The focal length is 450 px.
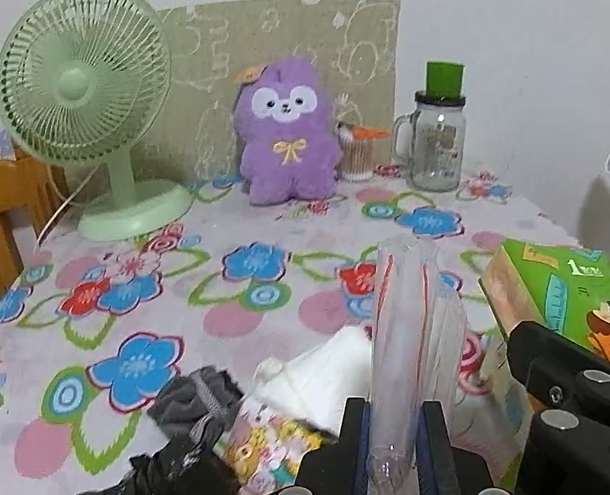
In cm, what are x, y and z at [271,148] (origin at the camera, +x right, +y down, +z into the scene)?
(-4.7, -13.0, 58.7)

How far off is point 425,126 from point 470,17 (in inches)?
9.65

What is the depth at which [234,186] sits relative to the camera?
0.680 m

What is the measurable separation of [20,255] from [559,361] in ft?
2.848

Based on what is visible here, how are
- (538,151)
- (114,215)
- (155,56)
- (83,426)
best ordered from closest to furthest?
(83,426), (155,56), (114,215), (538,151)

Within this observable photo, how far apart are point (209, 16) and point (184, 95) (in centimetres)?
12.9

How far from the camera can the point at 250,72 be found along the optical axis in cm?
62.5

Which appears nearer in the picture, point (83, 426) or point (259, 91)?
point (83, 426)

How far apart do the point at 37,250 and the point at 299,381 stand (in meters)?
0.473

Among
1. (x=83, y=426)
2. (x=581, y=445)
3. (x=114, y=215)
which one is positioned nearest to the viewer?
(x=581, y=445)

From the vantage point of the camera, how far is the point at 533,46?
66.6 centimetres

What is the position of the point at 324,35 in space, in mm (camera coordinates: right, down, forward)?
(18, -329, 642)

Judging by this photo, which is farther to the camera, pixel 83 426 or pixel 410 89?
pixel 410 89

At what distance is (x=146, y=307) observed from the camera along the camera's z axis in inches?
16.34

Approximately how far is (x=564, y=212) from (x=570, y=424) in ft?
3.037

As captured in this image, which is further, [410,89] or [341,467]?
[410,89]

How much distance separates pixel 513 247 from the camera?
0.464 ft

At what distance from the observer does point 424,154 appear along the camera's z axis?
60.8cm

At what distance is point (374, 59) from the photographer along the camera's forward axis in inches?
26.25

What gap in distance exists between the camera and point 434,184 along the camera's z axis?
619mm

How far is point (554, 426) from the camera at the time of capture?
0.195 ft

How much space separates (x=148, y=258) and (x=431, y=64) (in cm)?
43.8

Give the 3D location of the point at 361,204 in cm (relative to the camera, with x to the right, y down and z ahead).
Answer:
(7.4, -5.8, 59.3)
